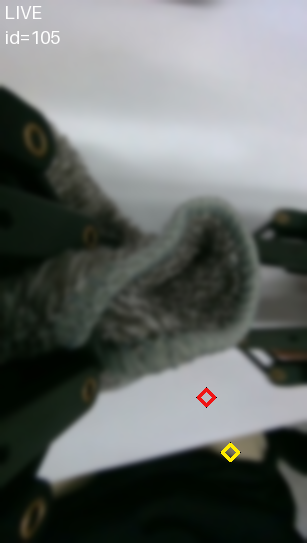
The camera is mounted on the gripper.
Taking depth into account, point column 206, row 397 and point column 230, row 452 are 16.1 centimeters apart.
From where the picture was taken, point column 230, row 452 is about 30.4 centimeters away.
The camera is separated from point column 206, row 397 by 19.7 centimeters.
